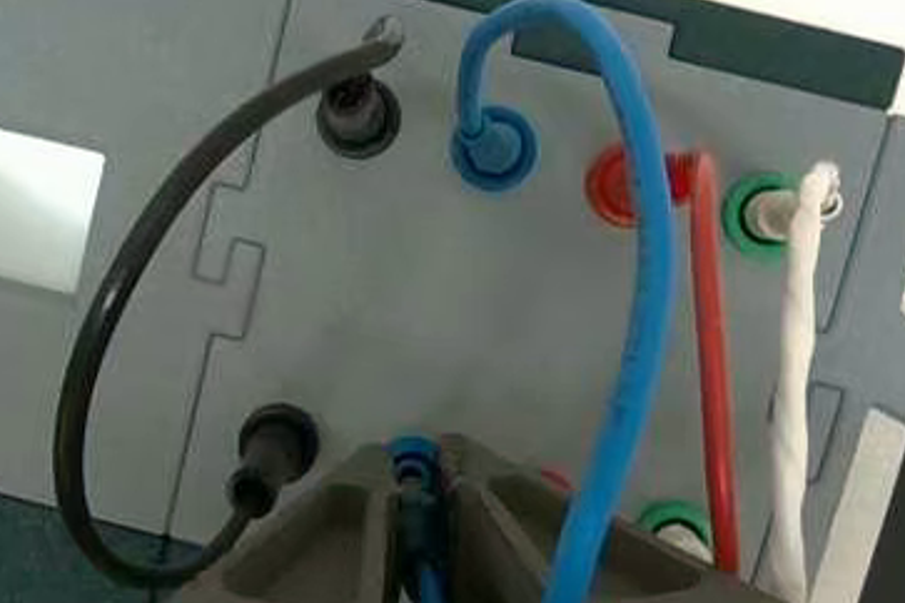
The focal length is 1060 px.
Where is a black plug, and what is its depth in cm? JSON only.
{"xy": [277, 439], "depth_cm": 17.5}
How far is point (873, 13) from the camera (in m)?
0.249
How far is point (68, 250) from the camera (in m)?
0.180
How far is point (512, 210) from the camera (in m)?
0.174
